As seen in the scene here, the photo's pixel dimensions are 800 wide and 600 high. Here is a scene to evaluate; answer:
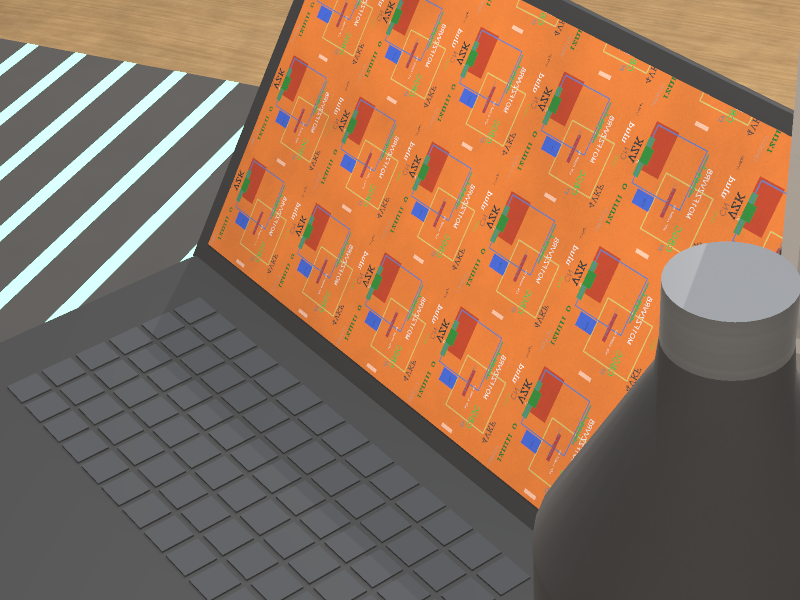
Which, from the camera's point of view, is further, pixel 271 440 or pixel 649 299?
pixel 271 440

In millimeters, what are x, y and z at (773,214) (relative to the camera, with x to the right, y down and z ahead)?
(146, -33, 670)

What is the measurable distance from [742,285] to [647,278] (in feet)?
1.11

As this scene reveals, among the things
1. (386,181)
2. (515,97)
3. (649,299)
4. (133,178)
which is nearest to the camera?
(649,299)

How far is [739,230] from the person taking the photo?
68.1 centimetres

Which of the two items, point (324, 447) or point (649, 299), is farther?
point (324, 447)

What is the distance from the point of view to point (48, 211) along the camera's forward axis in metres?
0.99

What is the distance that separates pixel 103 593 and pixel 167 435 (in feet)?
0.33

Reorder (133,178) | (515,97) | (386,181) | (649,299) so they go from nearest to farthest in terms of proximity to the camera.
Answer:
(649,299) → (515,97) → (386,181) → (133,178)

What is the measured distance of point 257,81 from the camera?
2725mm

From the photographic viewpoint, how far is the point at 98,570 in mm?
735

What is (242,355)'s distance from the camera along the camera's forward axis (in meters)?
0.85

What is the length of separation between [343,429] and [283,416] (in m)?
0.03

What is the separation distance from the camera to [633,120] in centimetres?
72.4

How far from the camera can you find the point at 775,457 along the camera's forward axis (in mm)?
378

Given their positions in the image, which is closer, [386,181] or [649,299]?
[649,299]

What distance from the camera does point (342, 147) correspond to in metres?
0.85

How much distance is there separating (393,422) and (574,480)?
0.39 metres

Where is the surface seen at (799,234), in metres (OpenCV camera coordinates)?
(0.125, -0.021, 0.538)

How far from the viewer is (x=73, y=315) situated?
886 mm

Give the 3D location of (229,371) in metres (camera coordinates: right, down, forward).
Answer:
(-0.083, 0.035, 0.839)

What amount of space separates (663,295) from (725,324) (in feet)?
0.06

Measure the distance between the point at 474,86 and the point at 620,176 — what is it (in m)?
0.10
